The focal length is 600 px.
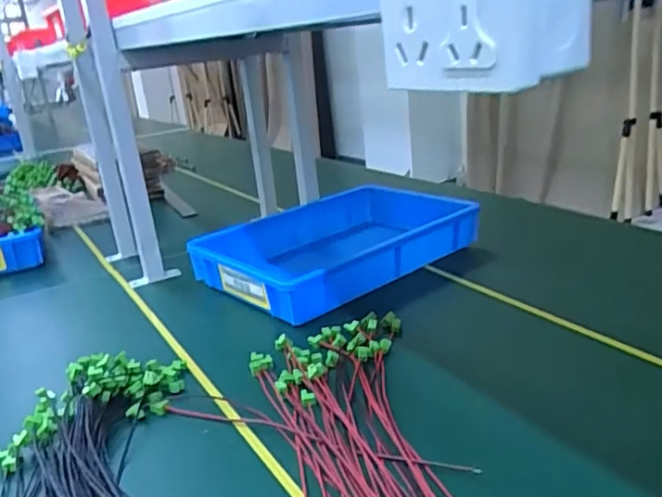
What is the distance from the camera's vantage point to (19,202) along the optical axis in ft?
3.53

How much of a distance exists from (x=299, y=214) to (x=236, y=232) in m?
0.15

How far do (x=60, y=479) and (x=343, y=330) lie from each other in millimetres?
361

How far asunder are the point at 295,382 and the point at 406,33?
0.47 meters

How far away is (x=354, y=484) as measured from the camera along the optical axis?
0.52m

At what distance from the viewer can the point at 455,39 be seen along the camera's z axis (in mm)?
257

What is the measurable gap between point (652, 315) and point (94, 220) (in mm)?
1148

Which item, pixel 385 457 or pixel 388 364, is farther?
pixel 388 364

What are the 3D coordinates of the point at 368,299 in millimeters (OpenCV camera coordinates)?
(56, 77, 893)

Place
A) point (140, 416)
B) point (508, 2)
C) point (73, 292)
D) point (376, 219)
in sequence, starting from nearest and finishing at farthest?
point (508, 2) → point (140, 416) → point (73, 292) → point (376, 219)

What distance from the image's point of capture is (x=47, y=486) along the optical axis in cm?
53.8

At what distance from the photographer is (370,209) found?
1.14m

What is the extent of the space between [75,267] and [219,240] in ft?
0.90

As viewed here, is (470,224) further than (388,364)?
Yes

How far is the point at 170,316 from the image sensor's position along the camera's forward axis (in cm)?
90.4

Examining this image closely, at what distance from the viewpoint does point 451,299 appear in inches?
34.24

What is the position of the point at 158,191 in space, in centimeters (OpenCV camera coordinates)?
(-43.2, -14.2, 149.7)

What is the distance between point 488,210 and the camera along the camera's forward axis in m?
1.22

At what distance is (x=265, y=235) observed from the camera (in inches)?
41.92

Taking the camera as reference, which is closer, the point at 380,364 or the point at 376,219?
the point at 380,364

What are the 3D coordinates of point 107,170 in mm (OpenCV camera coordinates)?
(-361, -126, 967)

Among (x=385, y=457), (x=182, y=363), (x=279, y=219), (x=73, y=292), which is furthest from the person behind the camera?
(x=279, y=219)

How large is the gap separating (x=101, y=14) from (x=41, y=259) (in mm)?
535
